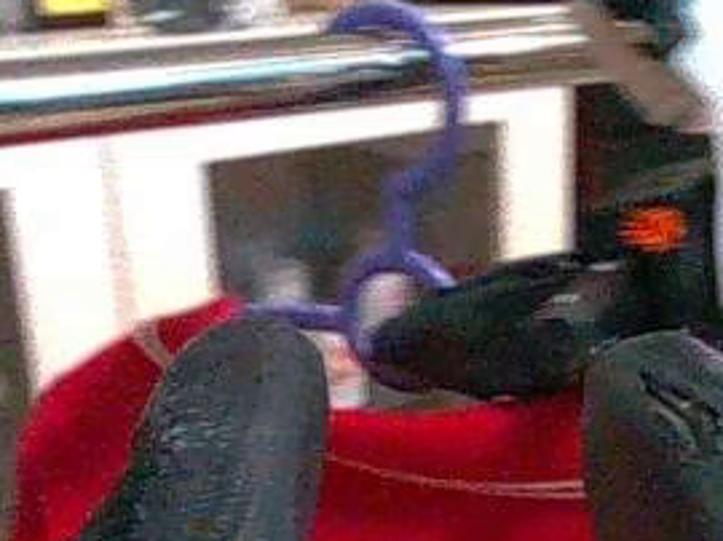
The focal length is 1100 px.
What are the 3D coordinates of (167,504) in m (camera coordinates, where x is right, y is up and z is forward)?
(-0.012, -0.015, 0.068)

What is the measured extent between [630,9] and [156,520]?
19.2cm

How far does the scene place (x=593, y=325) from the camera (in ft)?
0.762

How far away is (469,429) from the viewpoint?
0.268m

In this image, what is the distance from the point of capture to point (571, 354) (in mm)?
239

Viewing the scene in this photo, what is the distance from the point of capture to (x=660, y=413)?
0.081 metres

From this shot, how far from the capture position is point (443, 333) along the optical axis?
0.264m

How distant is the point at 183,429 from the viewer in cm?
7.5

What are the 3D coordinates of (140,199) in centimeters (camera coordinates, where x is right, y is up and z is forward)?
(-14.6, 4.7, 72.3)

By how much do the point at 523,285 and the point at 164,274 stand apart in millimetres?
523

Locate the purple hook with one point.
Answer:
(397, 178)

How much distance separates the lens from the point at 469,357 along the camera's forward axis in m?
0.260

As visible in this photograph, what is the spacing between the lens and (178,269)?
2.455 ft
